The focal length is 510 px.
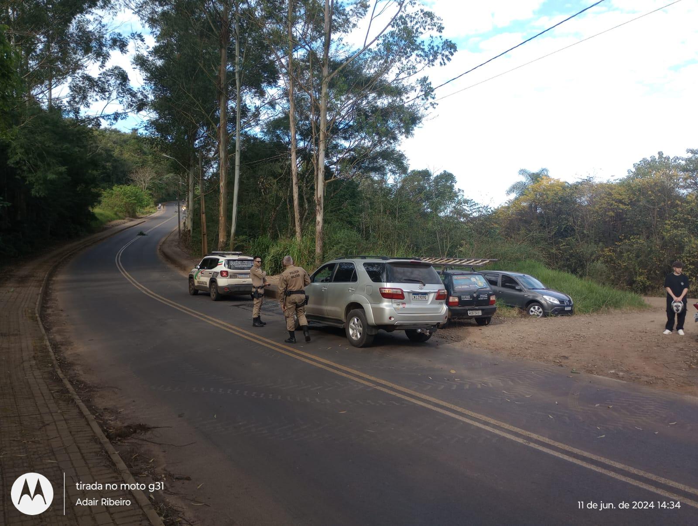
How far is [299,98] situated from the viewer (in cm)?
2864

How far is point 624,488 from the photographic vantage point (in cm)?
420

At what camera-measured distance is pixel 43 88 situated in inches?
1208

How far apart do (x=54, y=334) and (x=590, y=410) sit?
11.2m

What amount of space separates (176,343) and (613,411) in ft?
26.2

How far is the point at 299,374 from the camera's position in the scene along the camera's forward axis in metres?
7.85

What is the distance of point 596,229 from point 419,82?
16.5 meters

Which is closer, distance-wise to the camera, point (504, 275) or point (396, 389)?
point (396, 389)

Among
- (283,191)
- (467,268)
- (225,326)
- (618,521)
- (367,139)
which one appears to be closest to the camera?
(618,521)

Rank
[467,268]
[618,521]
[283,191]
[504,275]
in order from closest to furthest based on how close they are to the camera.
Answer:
1. [618,521]
2. [504,275]
3. [467,268]
4. [283,191]

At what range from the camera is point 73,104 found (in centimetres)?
3275

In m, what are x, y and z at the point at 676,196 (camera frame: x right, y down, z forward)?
(18.01, -3.63, 27.81)

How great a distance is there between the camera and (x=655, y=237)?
91.5 ft

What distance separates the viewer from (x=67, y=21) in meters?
28.4

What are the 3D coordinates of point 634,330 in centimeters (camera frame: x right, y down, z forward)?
(658, 156, 1166)

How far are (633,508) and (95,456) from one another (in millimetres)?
4621

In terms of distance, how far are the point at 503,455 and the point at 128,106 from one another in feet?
122

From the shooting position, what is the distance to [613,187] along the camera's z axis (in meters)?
30.9

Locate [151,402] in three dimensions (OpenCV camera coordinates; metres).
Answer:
(-2.58, 1.82, 6.61)

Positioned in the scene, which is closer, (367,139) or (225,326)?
(225,326)

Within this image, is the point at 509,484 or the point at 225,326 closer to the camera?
the point at 509,484

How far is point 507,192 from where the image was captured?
54344 mm

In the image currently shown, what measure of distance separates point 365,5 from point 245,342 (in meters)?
16.1
